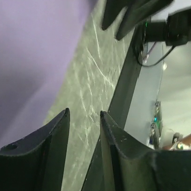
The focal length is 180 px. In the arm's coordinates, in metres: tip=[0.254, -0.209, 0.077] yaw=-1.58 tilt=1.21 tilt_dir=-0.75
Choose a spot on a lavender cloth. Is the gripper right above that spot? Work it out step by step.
Lavender cloth: pixel (3, 49)
Spot straight below the gripper: (23, 105)
Offset right in the picture ≈ -0.021 m
Offset up in the picture ≈ 0.053 m
Picture right, in the arm's axes = (cos(yaw), sin(yaw)) = (cos(-1.58), sin(-1.58)) = (-0.009, -1.000)
Picture up, in the arm's axes = (-sin(yaw), cos(yaw)) = (1.000, -0.009)
Move = offset right · picture right + offset up · picture up = -0.021 · (-0.009, -1.000) + 0.053 · (1.000, -0.009) = (0.053, 0.021) m
Goal = tip + move = (0.254, -0.209) + (0.053, 0.021) = (0.307, -0.188) m
Length of the move = √(0.053² + 0.021²) = 0.057 m
Lined up (within 0.02 m)? 0.057 ≥ 0.02, so no
